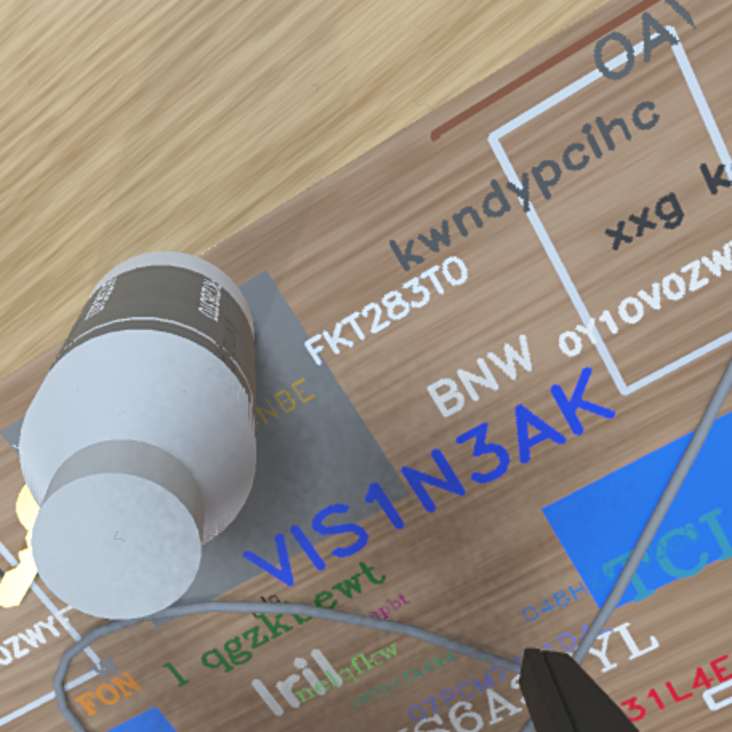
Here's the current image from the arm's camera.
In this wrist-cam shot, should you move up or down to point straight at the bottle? Needs to go up.
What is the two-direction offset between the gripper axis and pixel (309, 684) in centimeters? Shift 2.9 centimeters right and 13.1 centimeters down.
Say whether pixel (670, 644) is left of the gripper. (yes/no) no
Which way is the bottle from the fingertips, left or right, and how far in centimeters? Probably 1.0 centimeters left.
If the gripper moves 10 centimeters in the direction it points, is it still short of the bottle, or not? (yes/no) no
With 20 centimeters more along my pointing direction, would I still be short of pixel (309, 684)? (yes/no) no
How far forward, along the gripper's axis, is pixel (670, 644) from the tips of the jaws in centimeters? Close to 14.7 centimeters.
